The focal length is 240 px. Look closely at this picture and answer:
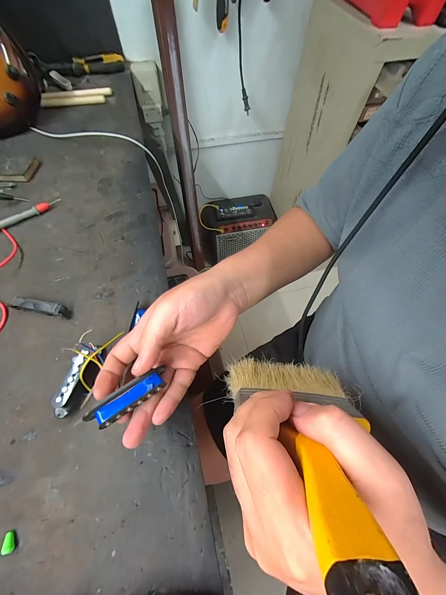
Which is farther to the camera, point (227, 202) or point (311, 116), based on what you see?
point (227, 202)

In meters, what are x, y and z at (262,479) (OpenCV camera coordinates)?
(0.019, 0.089, 0.119)

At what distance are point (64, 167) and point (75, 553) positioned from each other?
560 mm

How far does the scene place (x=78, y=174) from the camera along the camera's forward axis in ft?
1.48

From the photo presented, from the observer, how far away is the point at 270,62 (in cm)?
77.6

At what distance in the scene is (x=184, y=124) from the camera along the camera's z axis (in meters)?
0.80

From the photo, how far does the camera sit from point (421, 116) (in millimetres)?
201

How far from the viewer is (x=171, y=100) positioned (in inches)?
27.98

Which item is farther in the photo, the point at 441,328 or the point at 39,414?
the point at 39,414

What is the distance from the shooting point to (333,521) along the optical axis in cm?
9.7

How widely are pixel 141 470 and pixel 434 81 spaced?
42.7 centimetres

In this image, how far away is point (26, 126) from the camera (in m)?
0.50

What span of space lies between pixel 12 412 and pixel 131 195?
13.87 inches

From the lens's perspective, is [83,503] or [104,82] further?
[104,82]

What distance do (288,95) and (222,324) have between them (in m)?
1.05

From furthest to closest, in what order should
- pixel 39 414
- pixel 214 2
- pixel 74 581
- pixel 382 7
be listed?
pixel 214 2, pixel 382 7, pixel 39 414, pixel 74 581

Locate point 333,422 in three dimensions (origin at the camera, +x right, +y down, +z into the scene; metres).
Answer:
(0.064, 0.072, 0.140)

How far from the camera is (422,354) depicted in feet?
0.74

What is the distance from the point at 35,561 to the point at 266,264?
0.37 metres

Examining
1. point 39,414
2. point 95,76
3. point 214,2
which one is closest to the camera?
point 39,414

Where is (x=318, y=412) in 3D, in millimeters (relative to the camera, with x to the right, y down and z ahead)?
(59, 70, 149)

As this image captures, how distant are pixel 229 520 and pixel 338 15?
1479 mm

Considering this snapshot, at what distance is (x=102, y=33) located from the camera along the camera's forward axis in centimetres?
62.8
